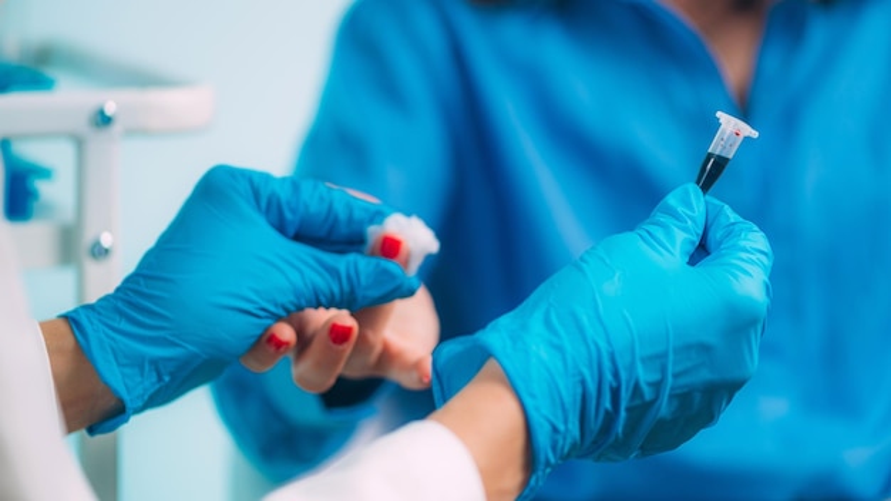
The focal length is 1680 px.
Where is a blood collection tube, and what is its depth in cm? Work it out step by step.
Position in the image: (722, 148)
Endpoints: (700, 188), (739, 120)
Apparent size = √((739 - 700)² + (188 - 120)²) = 78 px
Actual size ≈ 3.4 cm
Distance from the camera = focal length × actual size / apparent size = 1680 × 3.4 / 78 = 73.2 cm
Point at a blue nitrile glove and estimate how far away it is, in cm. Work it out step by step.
Position in the image: (229, 283)
Endpoints: (90, 360), (377, 204)
Apparent size = √((377 - 90)² + (360 - 204)²) = 327 px
Actual size ≈ 15.4 cm
Distance from the camera = focal length × actual size / apparent size = 1680 × 15.4 / 327 = 79.1 cm
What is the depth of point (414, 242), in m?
0.824
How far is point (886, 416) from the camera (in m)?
0.978
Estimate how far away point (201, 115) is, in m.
0.854
